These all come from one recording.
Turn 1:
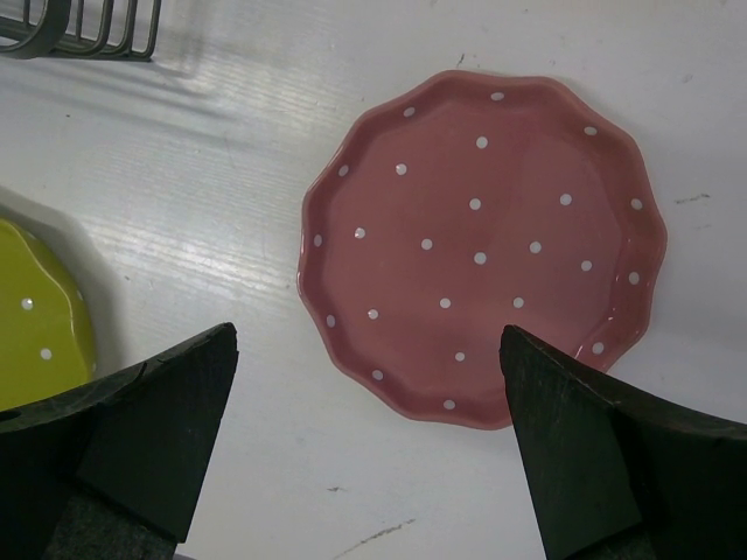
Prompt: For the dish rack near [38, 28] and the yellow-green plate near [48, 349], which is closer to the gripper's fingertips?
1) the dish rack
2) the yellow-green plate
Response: 1

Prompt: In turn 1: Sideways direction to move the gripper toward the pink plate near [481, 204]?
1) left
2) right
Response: 2

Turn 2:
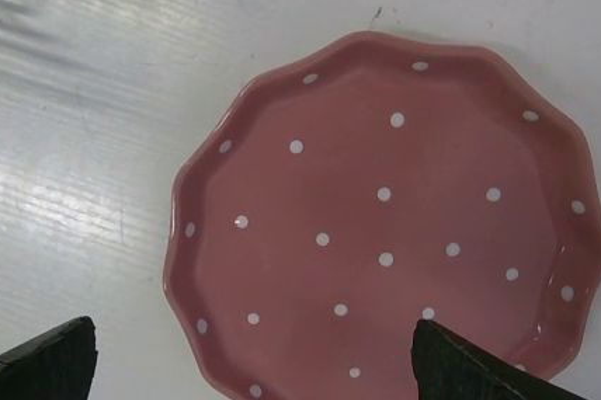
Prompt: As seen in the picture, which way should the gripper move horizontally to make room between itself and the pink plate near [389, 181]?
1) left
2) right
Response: 1

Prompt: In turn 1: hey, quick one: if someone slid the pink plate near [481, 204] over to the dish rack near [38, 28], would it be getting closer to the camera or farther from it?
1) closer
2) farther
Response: 1

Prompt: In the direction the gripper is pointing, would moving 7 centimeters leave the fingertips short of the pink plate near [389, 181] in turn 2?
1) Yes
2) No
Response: 1

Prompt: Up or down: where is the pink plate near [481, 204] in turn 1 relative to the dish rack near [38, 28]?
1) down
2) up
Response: 1

